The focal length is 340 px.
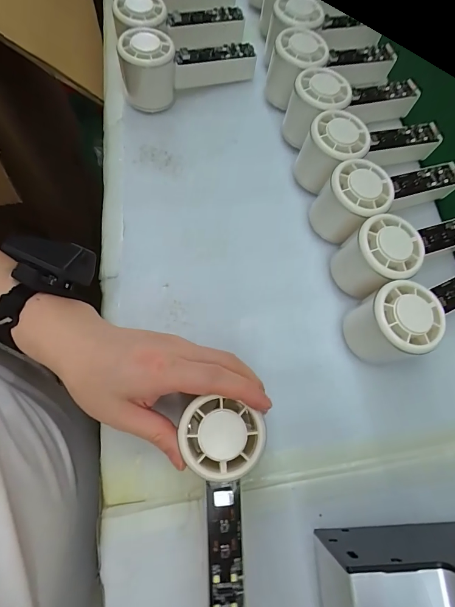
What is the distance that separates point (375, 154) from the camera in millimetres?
341

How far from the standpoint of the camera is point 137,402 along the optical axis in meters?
0.236

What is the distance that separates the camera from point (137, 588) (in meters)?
0.241

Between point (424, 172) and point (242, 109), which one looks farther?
point (242, 109)

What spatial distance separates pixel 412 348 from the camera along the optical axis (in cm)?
25.0

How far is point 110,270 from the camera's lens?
12.63 inches

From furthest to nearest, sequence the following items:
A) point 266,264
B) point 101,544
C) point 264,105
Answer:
point 264,105 > point 266,264 > point 101,544

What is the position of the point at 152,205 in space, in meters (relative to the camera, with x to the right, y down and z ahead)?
(-0.077, -0.101, 0.354)

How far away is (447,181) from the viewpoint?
338mm

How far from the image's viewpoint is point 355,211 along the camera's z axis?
292 millimetres

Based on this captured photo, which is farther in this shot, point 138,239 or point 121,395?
point 138,239

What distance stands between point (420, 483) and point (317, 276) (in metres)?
0.189

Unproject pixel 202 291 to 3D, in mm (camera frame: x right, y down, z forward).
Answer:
(-23, -12, 322)

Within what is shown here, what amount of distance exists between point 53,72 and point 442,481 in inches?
21.12

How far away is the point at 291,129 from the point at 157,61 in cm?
15.0

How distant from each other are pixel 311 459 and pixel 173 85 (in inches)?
16.14

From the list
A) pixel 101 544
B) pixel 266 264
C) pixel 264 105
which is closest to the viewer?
pixel 101 544

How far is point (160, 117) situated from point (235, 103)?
0.096m

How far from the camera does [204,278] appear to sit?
0.327 m

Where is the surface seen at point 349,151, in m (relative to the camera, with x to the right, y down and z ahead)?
(0.109, -0.135, 0.306)

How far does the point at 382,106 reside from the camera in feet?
1.233

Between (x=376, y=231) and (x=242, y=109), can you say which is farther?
(x=242, y=109)

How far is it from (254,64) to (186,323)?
0.310m
